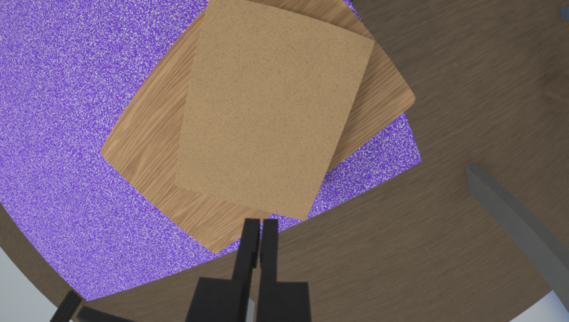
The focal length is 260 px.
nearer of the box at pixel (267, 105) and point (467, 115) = box at pixel (267, 105)
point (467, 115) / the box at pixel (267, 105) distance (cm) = 143.3
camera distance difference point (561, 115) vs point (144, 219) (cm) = 73.5
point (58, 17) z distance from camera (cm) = 26.6
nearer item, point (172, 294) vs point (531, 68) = point (531, 68)
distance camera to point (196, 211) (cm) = 40.5
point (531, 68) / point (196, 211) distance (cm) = 193.4
